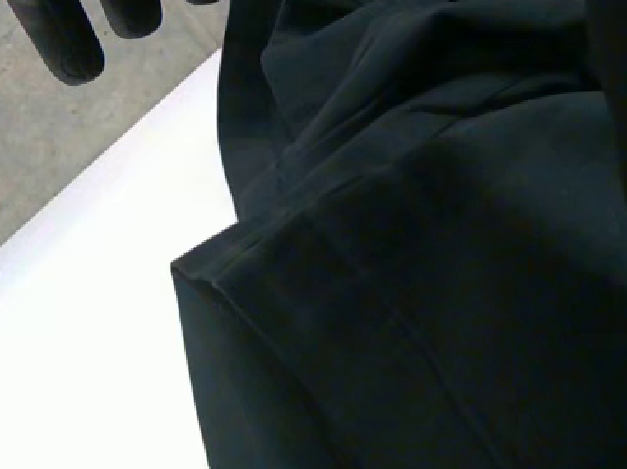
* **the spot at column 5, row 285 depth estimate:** 0.538 m
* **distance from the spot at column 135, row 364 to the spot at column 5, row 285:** 0.291 m
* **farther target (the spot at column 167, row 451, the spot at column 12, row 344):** the spot at column 12, row 344
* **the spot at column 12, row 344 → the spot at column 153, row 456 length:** 0.227 m
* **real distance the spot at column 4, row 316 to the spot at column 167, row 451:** 0.296 m
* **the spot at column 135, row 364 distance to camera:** 0.304 m
